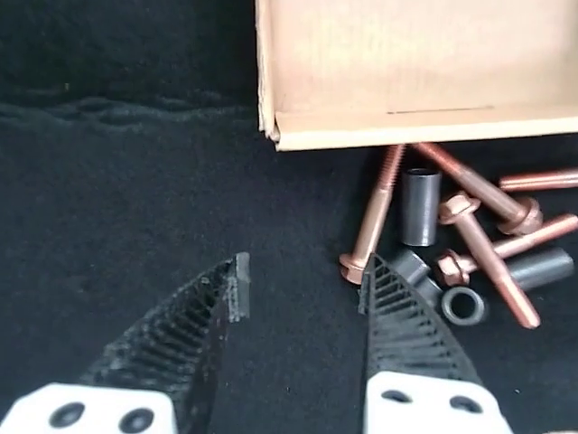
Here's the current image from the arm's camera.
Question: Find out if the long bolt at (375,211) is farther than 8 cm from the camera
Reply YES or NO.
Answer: YES

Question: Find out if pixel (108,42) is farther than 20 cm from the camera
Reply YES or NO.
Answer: NO

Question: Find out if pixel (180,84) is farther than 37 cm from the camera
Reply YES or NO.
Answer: NO

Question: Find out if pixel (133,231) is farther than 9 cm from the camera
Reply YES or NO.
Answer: YES

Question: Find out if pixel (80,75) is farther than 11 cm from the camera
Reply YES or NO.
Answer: YES

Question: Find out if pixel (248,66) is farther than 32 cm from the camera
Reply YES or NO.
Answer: NO

